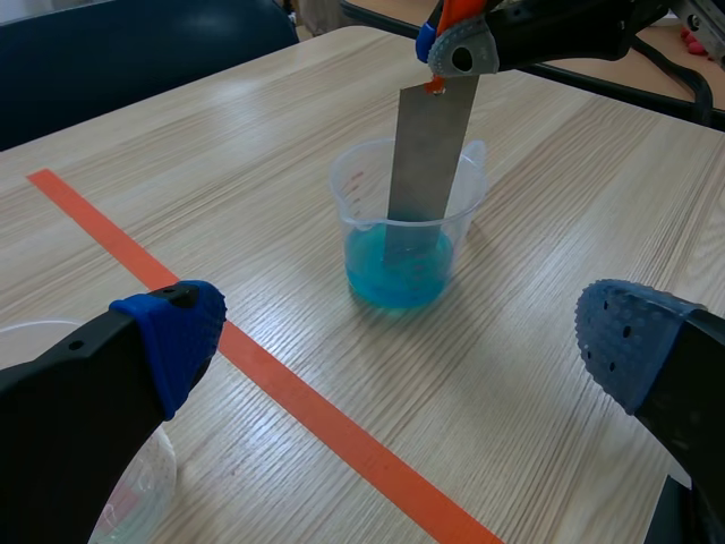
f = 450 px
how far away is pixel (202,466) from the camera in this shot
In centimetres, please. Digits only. 23.9
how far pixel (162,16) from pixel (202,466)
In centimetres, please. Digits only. 58.3
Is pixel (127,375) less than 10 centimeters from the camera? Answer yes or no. Yes
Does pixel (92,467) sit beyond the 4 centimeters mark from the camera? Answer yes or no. Yes
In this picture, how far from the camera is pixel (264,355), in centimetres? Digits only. 28.5
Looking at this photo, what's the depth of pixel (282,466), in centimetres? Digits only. 23.8
